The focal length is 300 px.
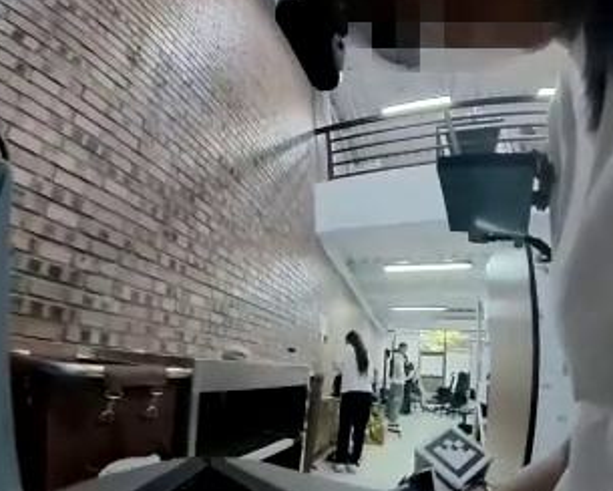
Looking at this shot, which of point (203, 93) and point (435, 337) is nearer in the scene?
point (203, 93)

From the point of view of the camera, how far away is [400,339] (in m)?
5.698

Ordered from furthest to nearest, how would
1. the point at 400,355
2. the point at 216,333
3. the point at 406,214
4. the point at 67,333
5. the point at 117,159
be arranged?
the point at 400,355 → the point at 406,214 → the point at 216,333 → the point at 117,159 → the point at 67,333

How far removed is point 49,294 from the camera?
0.649 metres

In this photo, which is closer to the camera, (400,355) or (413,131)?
(413,131)

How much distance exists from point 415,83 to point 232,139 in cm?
435.8

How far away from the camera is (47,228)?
0.680 metres

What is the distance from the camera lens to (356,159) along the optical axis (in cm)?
376.2

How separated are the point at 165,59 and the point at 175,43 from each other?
0.191m

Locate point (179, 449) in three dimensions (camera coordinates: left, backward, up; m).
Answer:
(0.251, -0.520, -0.443)

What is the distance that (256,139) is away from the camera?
7.358 ft

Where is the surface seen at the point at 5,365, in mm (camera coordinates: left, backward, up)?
(365, -231, -138)

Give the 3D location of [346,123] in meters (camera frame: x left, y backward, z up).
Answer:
(-0.526, -3.849, 1.474)

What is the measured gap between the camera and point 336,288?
4.229 m

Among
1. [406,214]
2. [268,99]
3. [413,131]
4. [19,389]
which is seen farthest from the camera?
[413,131]

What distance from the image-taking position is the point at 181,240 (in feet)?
4.236

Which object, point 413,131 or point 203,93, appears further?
point 413,131

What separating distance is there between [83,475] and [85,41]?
1.413 meters

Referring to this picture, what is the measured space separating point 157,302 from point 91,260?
1.134 ft

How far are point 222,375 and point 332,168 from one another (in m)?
3.345

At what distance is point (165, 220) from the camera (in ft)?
3.953

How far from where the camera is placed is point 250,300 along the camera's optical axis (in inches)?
72.43

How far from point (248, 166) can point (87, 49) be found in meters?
1.243
